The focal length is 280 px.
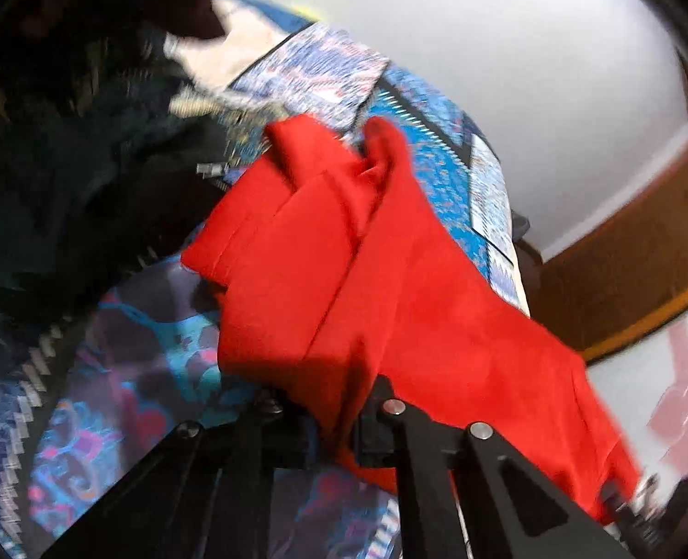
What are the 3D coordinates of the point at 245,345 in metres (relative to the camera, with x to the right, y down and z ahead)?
(-0.035, 0.023, 0.094)

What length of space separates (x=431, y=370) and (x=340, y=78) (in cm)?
37.8

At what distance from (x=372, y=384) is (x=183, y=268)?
9.7 cm

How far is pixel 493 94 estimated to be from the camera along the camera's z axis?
90.7cm

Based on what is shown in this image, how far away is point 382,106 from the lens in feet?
1.143

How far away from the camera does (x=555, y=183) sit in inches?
47.77

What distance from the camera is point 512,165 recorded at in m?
1.192

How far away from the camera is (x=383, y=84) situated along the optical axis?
35.3 centimetres

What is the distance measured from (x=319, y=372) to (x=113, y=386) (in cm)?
9.0

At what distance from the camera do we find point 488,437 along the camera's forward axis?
0.063 metres

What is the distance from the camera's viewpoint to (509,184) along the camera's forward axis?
4.248 ft

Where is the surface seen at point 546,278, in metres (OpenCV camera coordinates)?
(1.384, -0.014, 1.564)

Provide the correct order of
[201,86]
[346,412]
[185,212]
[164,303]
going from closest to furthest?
[346,412] → [164,303] → [185,212] → [201,86]

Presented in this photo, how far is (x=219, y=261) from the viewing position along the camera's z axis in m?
0.110

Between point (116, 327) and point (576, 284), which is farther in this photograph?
point (576, 284)

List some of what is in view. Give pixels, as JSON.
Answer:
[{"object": "bright red cloth garment", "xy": [358, 279]}]

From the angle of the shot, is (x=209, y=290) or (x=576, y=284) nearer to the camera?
(x=209, y=290)

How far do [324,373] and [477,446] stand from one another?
0.179 feet
